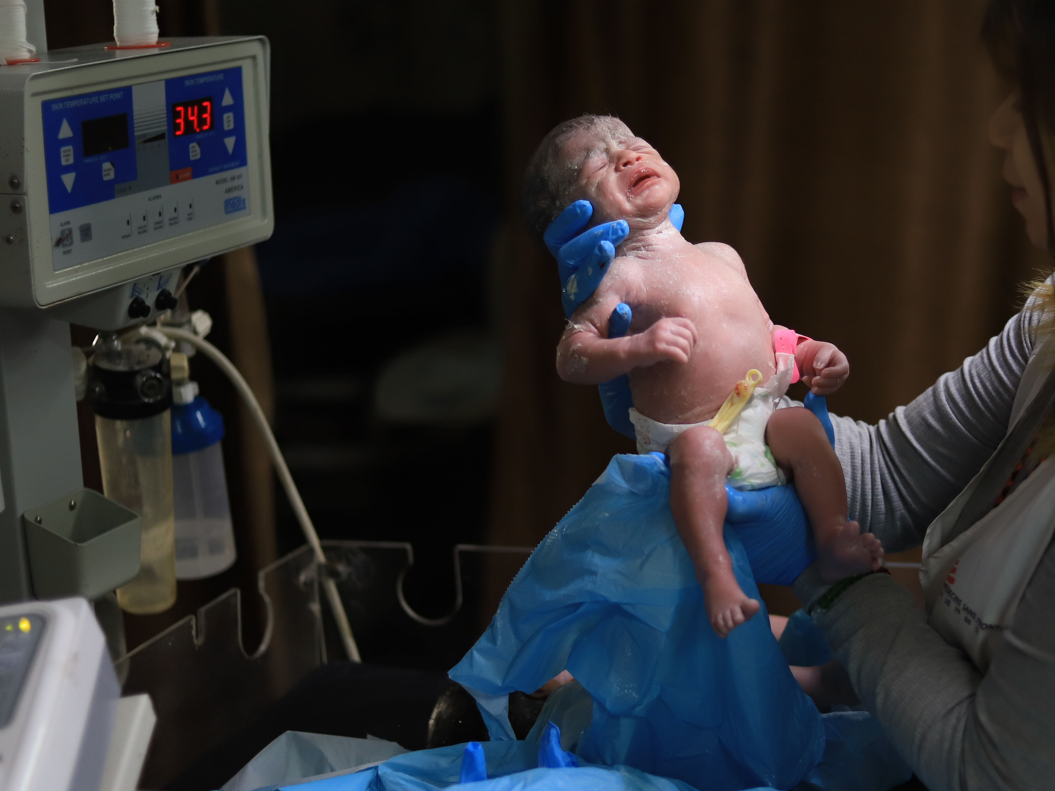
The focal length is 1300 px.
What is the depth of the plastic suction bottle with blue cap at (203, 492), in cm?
185.6
